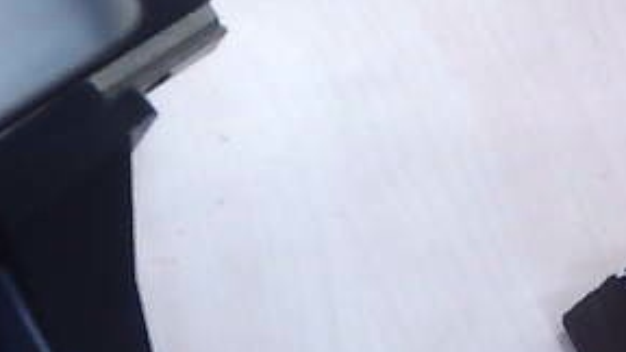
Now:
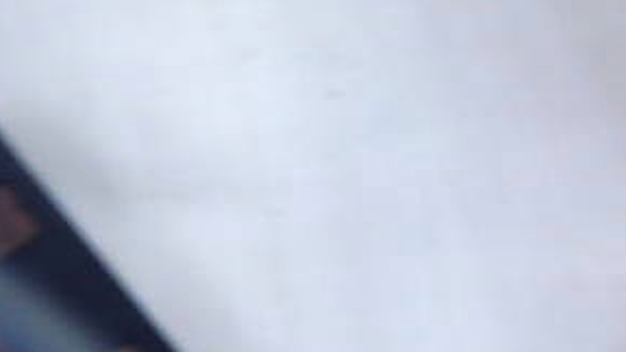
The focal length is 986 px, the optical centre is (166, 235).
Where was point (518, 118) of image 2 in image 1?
[405, 150]
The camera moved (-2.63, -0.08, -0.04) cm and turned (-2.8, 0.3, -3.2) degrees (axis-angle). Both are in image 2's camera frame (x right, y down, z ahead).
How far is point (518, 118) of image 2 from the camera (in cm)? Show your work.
In image 1: (405, 150)
Lens distortion: small
Without the rotation = (405, 150) rotated by (2.8, -0.3, 3.2) degrees = (406, 115)
Shift in x = 406 - 518 = -112 px
Pixels from centre = 406 - 166 = 240 px
Depth = (focal length × move right - pixels from centre × move ahead) / shift = (986 × (-2.63) - 240 × (-0.04)) / (-112) = (-2593.18 - (-9.6)) / (-112) = -2583.58 / (-112) = 23.1 cm
